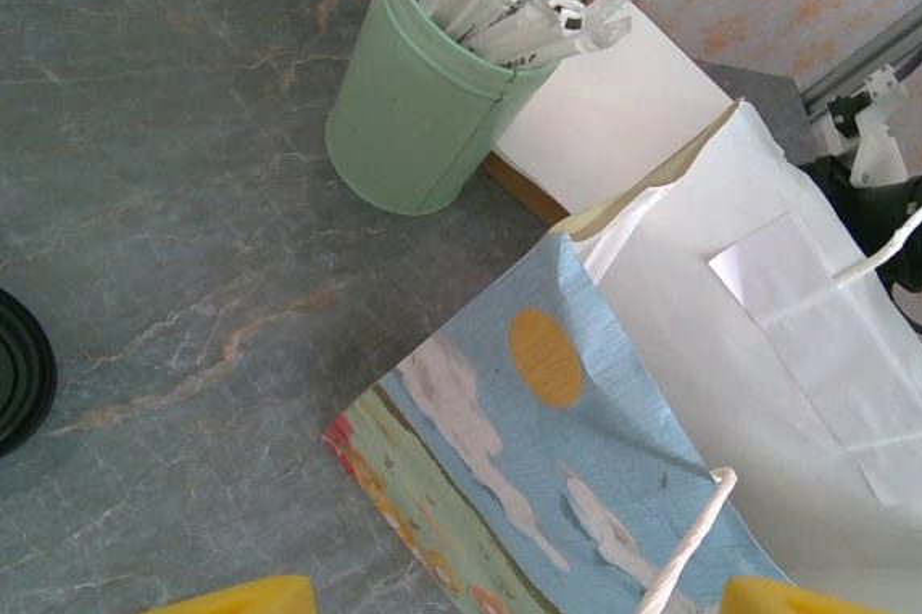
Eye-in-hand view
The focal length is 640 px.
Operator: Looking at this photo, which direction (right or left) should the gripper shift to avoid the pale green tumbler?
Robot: right
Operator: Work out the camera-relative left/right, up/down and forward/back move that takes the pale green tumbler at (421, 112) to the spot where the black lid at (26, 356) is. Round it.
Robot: 0.17 m to the left, 0.14 m down, 0.07 m back
